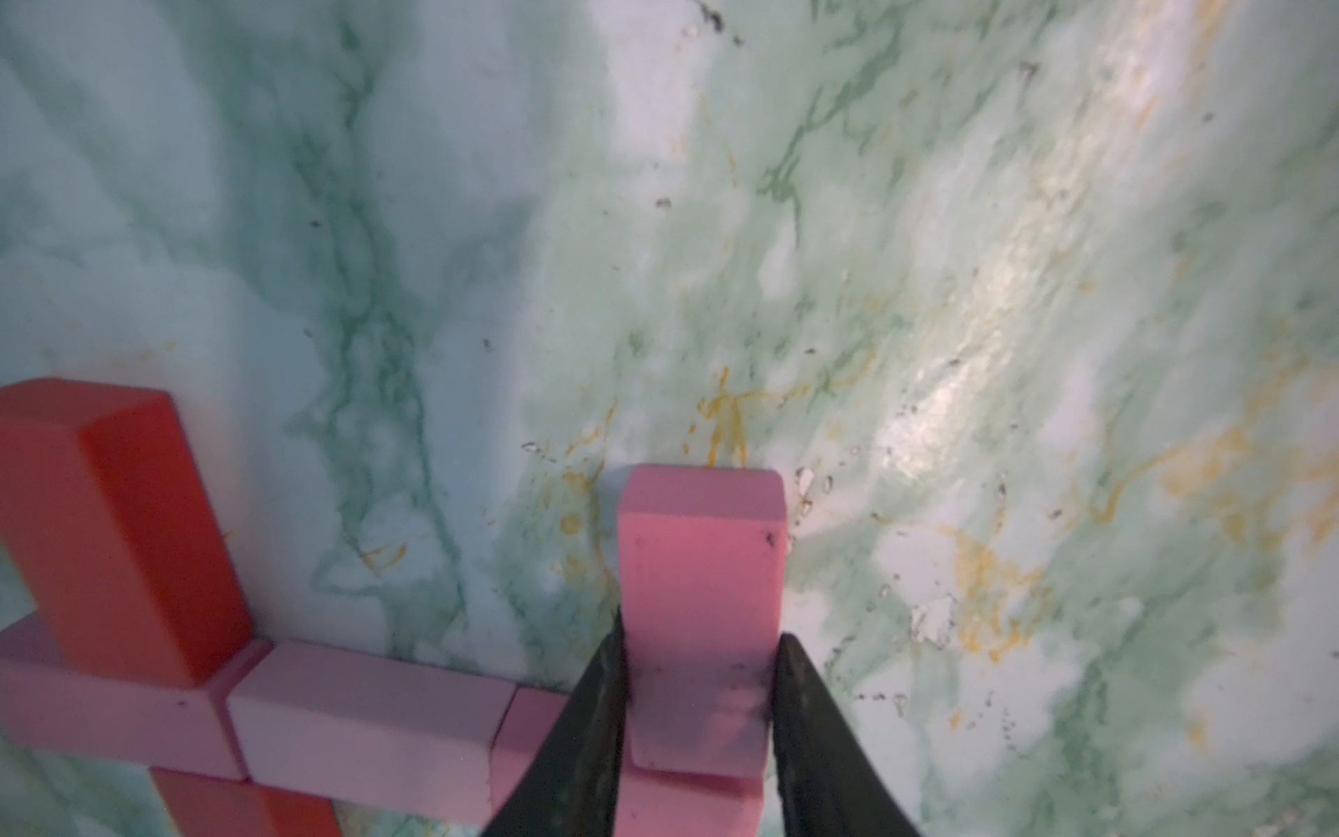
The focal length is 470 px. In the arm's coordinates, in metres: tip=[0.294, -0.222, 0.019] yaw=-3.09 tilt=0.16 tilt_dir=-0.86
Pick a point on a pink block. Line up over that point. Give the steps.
Pink block: pixel (699, 573)
Spot straight below the gripper: (692, 658)
Gap right in the picture ≈ 0.001 m
Gap up in the picture ≈ 0.026 m
Picture right, in the arm's axes = (cos(yaw), sin(yaw)) = (cos(-3.09), sin(-3.09)) = (-0.999, -0.052)
Picture up, in the arm's axes = (-sin(yaw), cos(yaw)) = (0.052, -0.999)
Move = gap right × picture right + gap up × picture up = 0.001 × (-0.999, -0.052) + 0.026 × (0.052, -0.999) = (0.000, -0.026) m
Target = tip + move = (0.294, -0.222) + (0.000, -0.026) = (0.294, -0.248) m
Length of the move = √(0.000² + (-0.026)²) = 0.026 m
Lined up before moving (within 0.02 m)? 0.026 ≥ 0.02, so no
